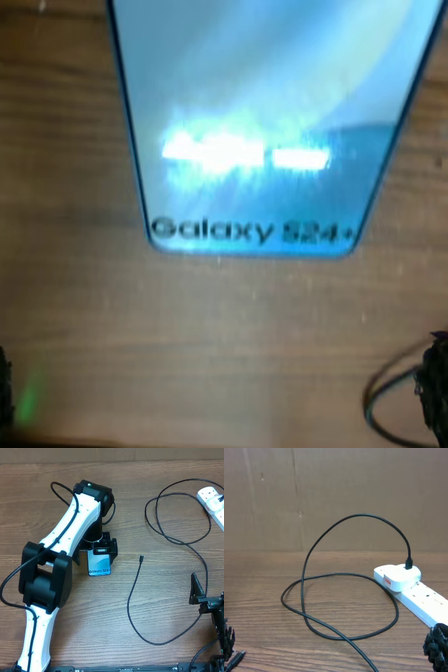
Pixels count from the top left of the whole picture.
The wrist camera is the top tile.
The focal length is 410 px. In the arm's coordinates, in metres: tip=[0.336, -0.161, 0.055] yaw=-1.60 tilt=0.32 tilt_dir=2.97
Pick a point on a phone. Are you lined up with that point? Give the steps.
Phone: at (271, 113)
Where the gripper would land: (209, 210)
Error right in the picture ≈ 0.016 m
Error up in the picture ≈ 0.036 m
Picture right, in the arm's axes = (cos(yaw), sin(yaw)) = (cos(-1.60), sin(-1.60)) = (-0.029, -1.000)
Picture up, in the arm's axes = (-sin(yaw), cos(yaw)) = (1.000, -0.029)
Move = error right · picture right + error up · picture up = 0.016 · (-0.029, -1.000) + 0.036 · (1.000, -0.029) = (0.036, -0.017) m
Goal = tip + move = (0.336, -0.161) + (0.036, -0.017) = (0.372, -0.178) m
Distance to move = √(0.036² + (-0.017)²) = 0.040 m
Lined up (within 0.02 m)? 0.040 ≥ 0.02, so no
